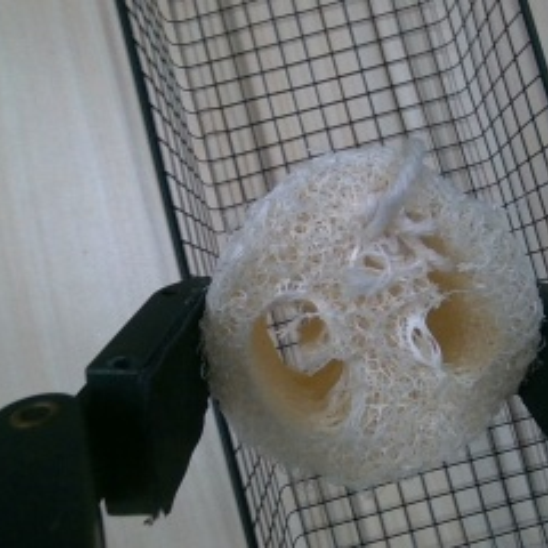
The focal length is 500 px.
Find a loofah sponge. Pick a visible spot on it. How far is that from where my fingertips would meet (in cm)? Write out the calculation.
Where the fingertips would meet: at (355, 302), depth ≈ 11.2 cm
Loofah sponge: at (373, 318), depth ≈ 7.3 cm
Ahead = object depth - fingertip depth = 7.3 - 11.2 = -3.9 cm
Right of the fingertips ≈ 0.0 cm
Down from the fingertips ≈ 0.0 cm
Straight-line distance = √(ahead² + right² + down²) = √((-3.9)² + 0.0² + 0.0²) = 3.9 cm
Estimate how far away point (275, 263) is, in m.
0.071
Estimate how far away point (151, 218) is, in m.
0.259
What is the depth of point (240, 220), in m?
0.258
